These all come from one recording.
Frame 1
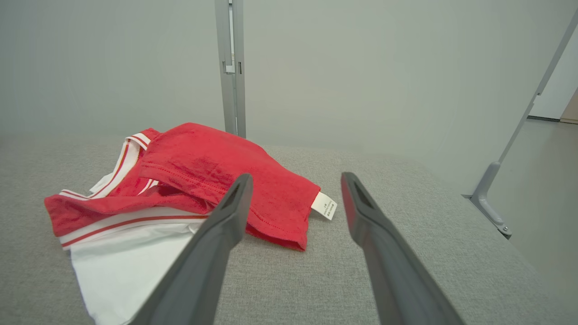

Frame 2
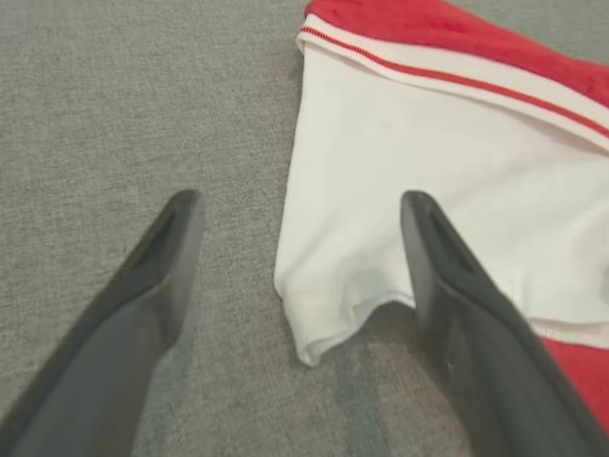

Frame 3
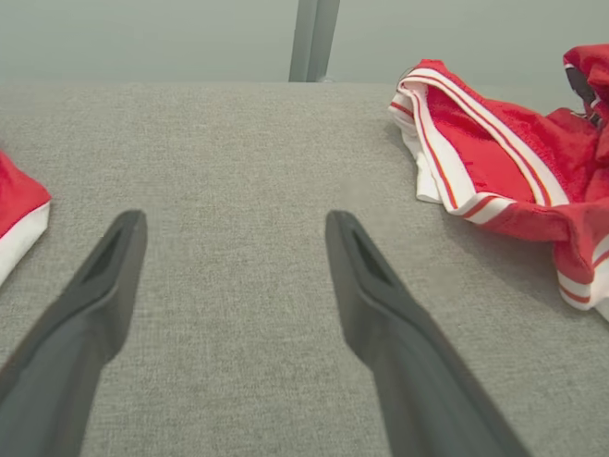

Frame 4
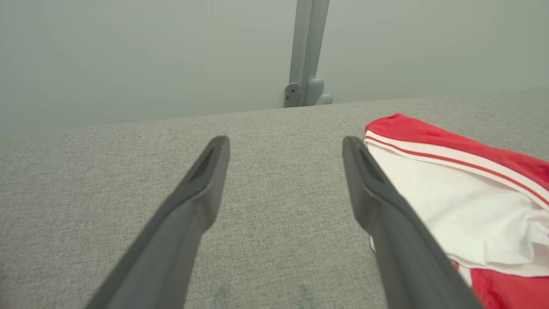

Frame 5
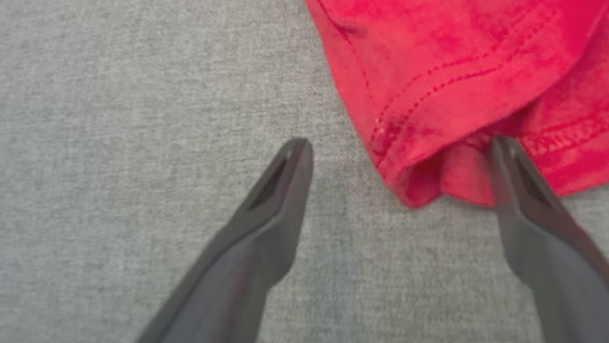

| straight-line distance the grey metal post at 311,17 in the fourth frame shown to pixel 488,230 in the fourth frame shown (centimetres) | 48 |
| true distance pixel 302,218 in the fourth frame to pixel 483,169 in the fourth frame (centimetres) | 15 |
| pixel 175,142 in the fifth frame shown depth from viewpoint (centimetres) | 14 |
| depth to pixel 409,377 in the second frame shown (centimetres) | 14 |
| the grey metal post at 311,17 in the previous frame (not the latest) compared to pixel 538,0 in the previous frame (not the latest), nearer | grey metal post at 311,17 in the previous frame (not the latest) |
